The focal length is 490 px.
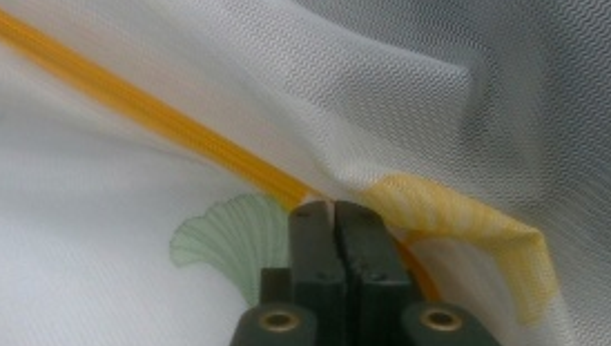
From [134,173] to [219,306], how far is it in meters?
0.042

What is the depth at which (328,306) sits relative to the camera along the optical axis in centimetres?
7.2

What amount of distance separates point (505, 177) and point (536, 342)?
0.104ft

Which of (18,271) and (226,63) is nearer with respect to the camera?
(226,63)

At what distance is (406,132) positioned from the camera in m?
0.097

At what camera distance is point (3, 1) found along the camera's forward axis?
11.6cm

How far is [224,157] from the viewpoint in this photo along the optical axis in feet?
0.388

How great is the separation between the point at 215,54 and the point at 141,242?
0.179ft

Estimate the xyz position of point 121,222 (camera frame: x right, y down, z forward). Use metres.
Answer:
(-0.049, 0.013, 0.126)

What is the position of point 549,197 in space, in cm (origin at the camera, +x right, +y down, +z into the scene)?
(4.5, 0.5, 9.2)

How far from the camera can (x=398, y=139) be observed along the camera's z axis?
3.81 inches

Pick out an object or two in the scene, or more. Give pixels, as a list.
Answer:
- orange band (277,184)

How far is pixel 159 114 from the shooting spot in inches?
4.74

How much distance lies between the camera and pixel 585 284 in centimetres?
9.1

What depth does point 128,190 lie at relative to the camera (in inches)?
4.96

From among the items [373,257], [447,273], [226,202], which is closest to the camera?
[373,257]

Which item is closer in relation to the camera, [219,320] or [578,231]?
[578,231]
